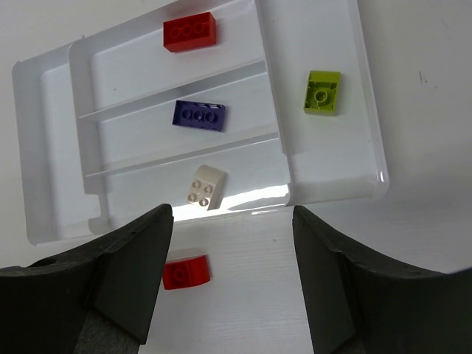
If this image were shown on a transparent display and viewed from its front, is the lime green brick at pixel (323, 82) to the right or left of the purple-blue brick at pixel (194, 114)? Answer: right
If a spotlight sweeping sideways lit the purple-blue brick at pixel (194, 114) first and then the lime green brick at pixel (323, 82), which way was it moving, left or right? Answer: right
